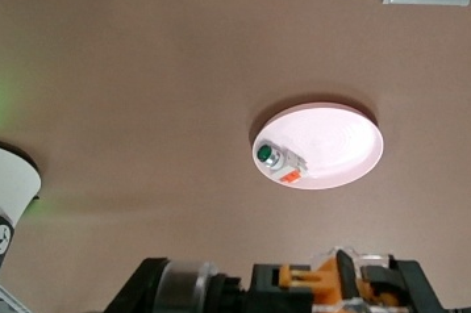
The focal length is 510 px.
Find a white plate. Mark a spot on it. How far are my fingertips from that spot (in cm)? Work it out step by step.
Where the fingertips would meet: pixel (281, 296), depth ≈ 16.4 cm
White plate: pixel (333, 137), depth ≈ 71.0 cm
Ahead = object depth - fingertip depth = 71.0 - 16.4 = 54.6 cm
Right of the fingertips ≈ 3.8 cm
Down from the fingertips ≈ -1.6 cm
Straight-line distance = √(ahead² + right² + down²) = √(54.6² + 3.8² + (-1.6)²) = 54.8 cm
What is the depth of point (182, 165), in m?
0.744
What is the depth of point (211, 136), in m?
0.701
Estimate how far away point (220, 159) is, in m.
0.742
